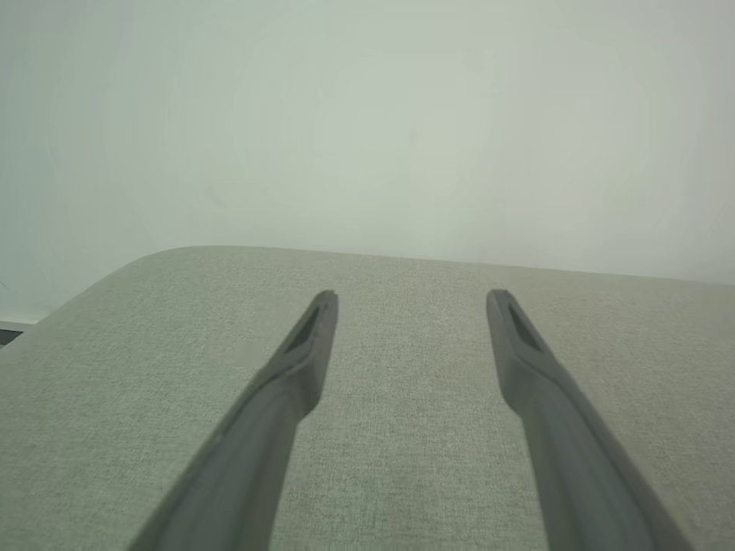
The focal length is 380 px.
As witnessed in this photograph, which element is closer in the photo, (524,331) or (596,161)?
(524,331)

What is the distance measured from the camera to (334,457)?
0.220 m

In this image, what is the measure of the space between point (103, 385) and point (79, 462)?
0.063m

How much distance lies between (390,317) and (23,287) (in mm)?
785

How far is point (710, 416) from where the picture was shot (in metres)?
0.238

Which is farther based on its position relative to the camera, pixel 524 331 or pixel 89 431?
pixel 89 431

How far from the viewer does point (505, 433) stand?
230mm

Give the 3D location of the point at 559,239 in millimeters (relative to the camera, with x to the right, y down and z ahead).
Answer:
(326, -60, 605)

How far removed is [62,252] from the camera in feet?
2.311

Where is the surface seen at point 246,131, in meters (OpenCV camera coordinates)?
(-0.181, -0.217, 0.575)

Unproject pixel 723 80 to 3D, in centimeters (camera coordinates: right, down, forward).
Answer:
(51.7, -28.5, 46.8)

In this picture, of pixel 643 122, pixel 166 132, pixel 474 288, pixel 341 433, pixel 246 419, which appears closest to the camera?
pixel 246 419

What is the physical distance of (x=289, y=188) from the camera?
2.000 ft

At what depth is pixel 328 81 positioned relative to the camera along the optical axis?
1.736 ft

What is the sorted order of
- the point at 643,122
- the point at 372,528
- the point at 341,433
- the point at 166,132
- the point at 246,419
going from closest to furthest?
the point at 246,419 < the point at 372,528 < the point at 341,433 < the point at 643,122 < the point at 166,132

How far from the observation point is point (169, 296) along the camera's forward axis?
0.378 meters

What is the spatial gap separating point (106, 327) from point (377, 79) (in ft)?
1.441

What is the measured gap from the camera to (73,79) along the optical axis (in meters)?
0.562

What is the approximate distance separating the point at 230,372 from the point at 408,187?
40.6 cm

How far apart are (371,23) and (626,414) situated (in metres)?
0.530

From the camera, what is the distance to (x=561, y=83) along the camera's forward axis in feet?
1.627
